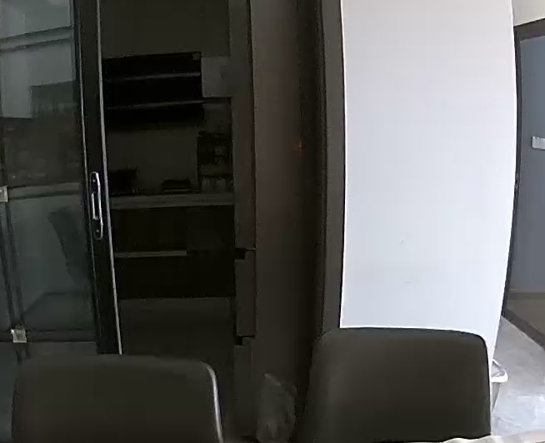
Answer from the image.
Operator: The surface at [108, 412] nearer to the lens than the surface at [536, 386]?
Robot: yes
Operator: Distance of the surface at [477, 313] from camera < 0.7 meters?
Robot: no
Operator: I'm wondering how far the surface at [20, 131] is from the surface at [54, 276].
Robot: 0.51 meters
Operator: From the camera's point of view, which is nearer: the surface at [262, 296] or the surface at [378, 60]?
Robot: the surface at [378, 60]
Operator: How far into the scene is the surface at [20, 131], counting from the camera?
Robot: 1.52 meters
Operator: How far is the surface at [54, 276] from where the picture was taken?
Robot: 1.61 meters
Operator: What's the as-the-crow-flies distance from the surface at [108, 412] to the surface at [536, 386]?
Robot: 2.49 meters
